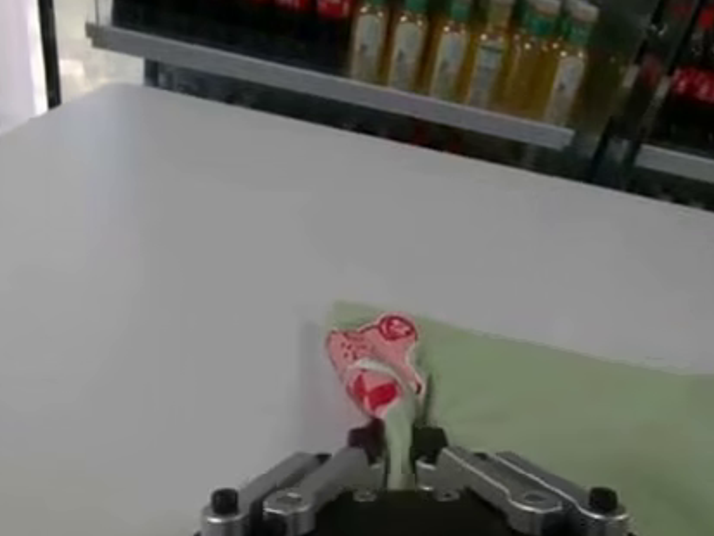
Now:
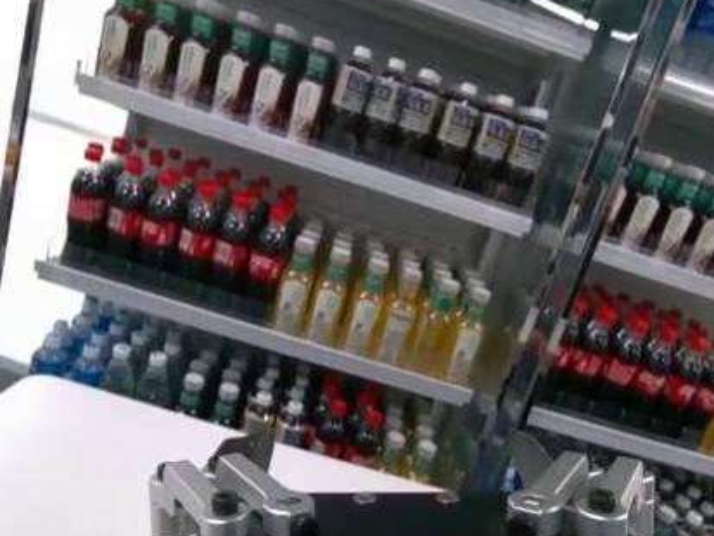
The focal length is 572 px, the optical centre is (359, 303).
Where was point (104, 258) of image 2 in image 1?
[158, 13]
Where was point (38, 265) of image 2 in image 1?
[90, 29]
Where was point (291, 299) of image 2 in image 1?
[367, 40]
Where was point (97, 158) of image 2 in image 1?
out of view
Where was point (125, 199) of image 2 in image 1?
out of view
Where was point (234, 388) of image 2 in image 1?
hidden
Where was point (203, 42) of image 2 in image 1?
out of view
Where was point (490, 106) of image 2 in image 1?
out of view
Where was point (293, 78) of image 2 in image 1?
out of view
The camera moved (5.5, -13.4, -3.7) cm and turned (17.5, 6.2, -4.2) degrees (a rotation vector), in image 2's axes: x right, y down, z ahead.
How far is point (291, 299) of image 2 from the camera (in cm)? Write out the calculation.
Match in image 1: (367, 40)
Lens distortion: small
With the camera's turn undone = (367, 40) rotated by (-17.5, -6.2, 4.2) degrees = (318, 229)
Disparity in y = 229 - 299 = -70 px
Pixels from centre = 229 - 303 = -74 px
Depth = (focal length · move down - pixels from centre · move ahead) / disparity = (572 · (-13.4) - (-74) · (-3.7)) / (-70) = (-7664.8 - 273.8) / (-70) = -7938.6 / (-70) = 113.4 cm
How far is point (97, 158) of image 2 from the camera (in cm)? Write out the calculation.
Match in image 1: out of view, so can't triangulate
Depth by eye ≈ 107.5 cm
